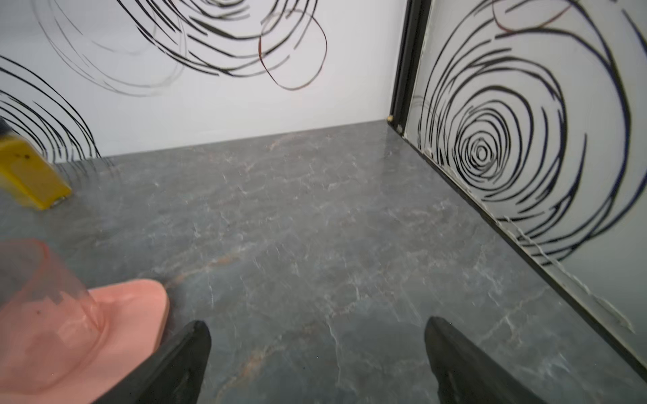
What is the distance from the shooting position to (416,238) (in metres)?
0.238

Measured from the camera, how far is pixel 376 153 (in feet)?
1.217

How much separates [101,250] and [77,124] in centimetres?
32.5

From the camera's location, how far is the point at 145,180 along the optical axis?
349 millimetres

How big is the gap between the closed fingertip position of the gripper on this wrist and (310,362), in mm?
91

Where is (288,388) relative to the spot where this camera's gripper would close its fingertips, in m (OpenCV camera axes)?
(-0.017, 0.068, 0.058)

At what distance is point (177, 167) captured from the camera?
1.223 ft

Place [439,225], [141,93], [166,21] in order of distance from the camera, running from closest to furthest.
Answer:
[439,225] → [166,21] → [141,93]

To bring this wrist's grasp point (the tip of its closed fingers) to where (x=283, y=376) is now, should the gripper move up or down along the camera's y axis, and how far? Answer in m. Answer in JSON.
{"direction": "down", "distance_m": 0.065}

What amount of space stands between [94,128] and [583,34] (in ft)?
2.278

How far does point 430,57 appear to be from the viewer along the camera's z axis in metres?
0.396

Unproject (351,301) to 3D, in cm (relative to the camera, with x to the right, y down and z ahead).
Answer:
(3.1, 8.1, 19.4)

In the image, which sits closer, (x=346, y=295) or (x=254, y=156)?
(x=346, y=295)

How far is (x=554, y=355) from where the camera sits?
0.158m

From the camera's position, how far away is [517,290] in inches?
7.58

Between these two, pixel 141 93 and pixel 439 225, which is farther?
pixel 141 93

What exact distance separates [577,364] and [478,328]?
5.8 cm

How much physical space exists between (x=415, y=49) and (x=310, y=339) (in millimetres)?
471

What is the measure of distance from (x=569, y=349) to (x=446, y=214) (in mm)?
135

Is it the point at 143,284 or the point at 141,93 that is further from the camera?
the point at 141,93

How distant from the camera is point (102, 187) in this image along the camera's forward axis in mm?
341

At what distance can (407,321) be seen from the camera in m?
0.180

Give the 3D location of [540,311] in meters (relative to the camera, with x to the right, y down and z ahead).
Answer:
(0.178, 0.082, 0.180)

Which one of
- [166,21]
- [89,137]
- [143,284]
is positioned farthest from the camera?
[89,137]

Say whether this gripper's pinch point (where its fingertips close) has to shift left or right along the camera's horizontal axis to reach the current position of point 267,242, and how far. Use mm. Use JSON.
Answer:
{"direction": "left", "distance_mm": 52}

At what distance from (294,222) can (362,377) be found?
154 mm

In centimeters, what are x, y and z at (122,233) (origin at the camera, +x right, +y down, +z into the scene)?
(-22.9, 3.7, 26.7)
